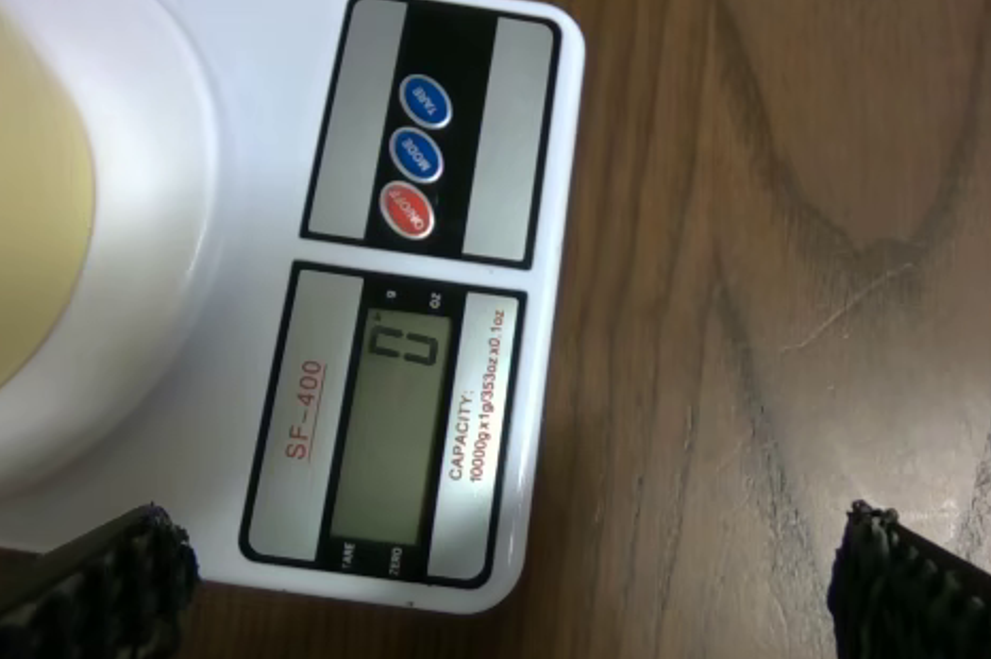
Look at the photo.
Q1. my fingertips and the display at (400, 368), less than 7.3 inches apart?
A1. Yes.

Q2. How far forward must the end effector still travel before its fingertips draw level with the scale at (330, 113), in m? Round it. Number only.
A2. 0.11

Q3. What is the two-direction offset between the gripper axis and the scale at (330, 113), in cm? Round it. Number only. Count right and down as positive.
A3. -5, -4

